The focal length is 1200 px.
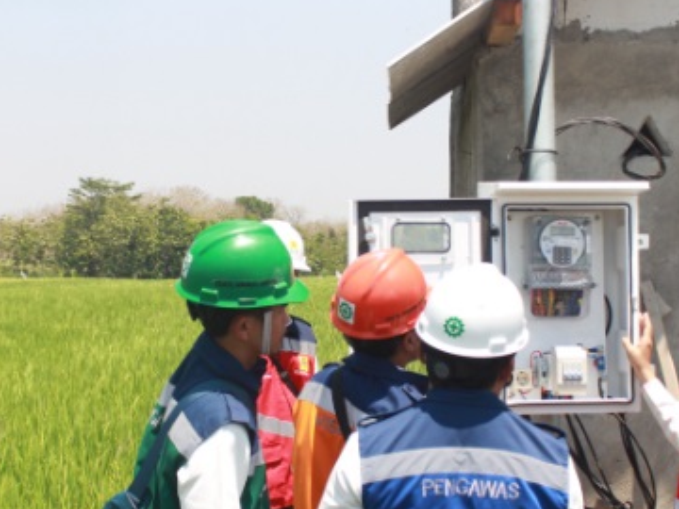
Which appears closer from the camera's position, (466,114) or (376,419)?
(376,419)

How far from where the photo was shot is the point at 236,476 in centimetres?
287

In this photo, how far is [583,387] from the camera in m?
4.49

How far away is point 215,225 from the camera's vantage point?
3.41 metres

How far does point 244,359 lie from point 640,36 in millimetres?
2694

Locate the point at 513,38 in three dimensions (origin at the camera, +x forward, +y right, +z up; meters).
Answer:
(4.99, 0.72, 0.89)

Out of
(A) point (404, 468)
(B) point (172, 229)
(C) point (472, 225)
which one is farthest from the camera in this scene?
(B) point (172, 229)

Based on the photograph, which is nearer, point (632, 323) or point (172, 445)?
point (172, 445)

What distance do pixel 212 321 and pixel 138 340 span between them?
43.0 ft

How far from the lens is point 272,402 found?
12.2 feet

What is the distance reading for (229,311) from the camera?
317cm

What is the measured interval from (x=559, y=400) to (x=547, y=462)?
1735 mm

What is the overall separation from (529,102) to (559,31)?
29.0 inches

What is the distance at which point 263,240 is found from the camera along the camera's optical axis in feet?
10.9

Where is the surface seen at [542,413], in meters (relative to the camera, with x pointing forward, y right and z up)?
(4.57, 0.77, -0.60)

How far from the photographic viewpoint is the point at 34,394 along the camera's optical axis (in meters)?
10.1

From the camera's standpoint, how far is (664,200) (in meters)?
5.07

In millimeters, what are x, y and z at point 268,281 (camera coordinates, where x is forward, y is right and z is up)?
(3205, -189, -73)

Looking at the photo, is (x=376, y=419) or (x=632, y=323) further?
(x=632, y=323)

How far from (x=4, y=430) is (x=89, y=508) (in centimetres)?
217

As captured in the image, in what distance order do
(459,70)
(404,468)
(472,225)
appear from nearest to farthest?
(404,468)
(472,225)
(459,70)

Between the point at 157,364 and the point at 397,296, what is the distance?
974 cm

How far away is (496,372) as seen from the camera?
287 centimetres
